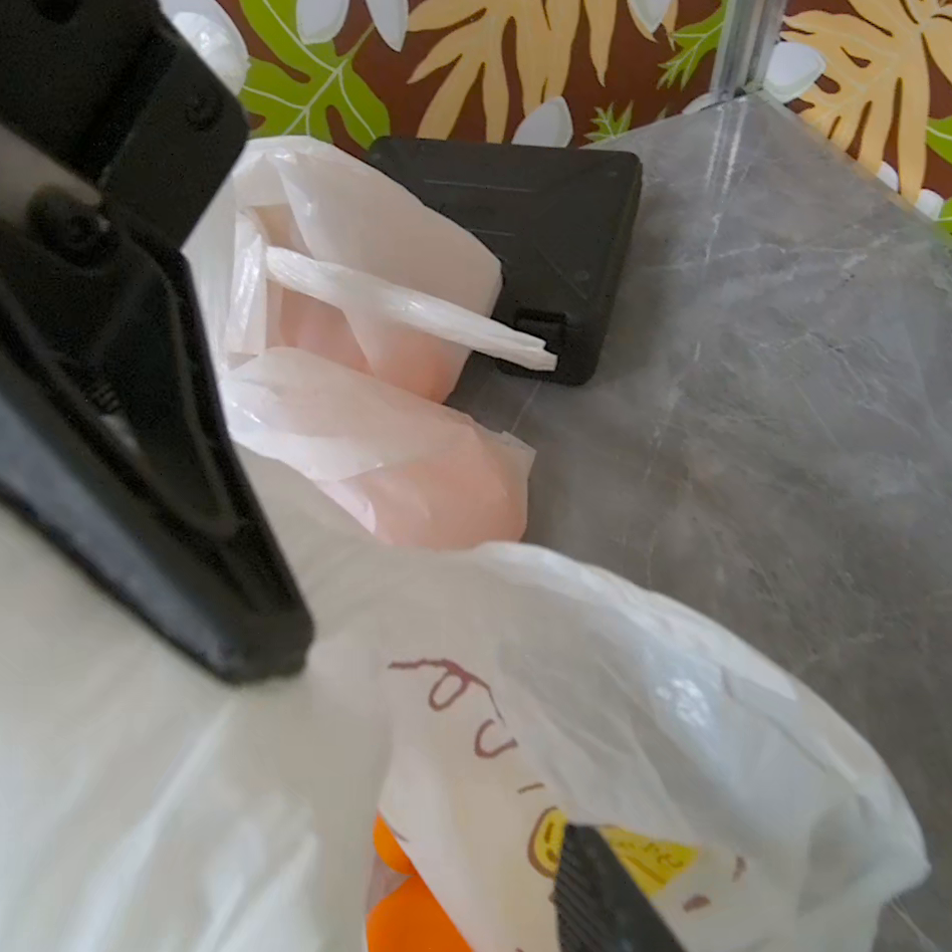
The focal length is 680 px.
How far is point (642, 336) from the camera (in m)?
0.503
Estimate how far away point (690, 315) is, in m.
0.508
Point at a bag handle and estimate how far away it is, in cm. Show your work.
Location: (338, 285)
Edges: (266, 262), (555, 358)
Apparent size = √((555 − 266)² + (358 − 262)²) = 305 px
Physical size ≈ 15.8 cm
Depth = focal length × physical size ÷ apparent size = 680 × 15.8 ÷ 305 = 35.2 cm
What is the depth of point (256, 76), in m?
0.565
